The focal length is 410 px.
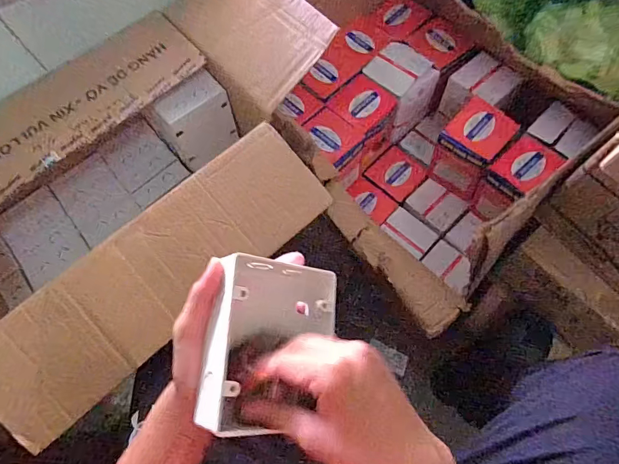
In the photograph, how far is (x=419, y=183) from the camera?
3.388 ft

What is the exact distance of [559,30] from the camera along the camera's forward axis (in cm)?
79.6

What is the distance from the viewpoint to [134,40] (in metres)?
0.64

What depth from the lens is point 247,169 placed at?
0.54m

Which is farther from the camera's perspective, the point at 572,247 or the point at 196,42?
the point at 572,247

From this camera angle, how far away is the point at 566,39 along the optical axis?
0.79 meters

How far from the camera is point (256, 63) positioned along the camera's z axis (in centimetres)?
58.9

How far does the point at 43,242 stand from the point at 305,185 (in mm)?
491

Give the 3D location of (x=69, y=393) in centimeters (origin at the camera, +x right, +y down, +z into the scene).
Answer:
(-28.0, 18.8, 48.0)

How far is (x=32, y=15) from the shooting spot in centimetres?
56.5

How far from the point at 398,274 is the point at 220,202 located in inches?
12.25

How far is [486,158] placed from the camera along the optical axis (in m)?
0.86

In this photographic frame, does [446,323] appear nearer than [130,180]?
Yes

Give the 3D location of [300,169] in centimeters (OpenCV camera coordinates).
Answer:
(-1.2, -8.2, 54.5)

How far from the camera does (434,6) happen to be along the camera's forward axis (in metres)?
0.97

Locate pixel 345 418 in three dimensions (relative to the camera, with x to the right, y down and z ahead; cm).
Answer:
(2.4, 12.5, 27.7)

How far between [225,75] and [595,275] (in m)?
0.69

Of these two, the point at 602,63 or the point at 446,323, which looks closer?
the point at 446,323

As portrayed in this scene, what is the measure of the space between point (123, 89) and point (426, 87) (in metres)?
0.69

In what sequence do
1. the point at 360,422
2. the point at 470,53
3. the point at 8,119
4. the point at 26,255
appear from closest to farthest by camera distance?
the point at 360,422 → the point at 8,119 → the point at 26,255 → the point at 470,53

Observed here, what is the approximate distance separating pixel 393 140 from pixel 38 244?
0.83 meters

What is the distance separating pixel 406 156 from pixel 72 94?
0.76 metres

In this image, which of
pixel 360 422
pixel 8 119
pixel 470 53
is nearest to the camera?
pixel 360 422
